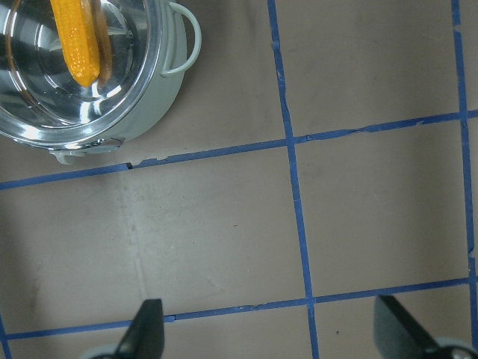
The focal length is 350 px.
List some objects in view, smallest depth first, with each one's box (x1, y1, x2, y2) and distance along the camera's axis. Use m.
- silver metal pot: [0, 0, 202, 164]; 0.345 m
- yellow corn cob: [50, 0, 101, 87]; 0.385 m

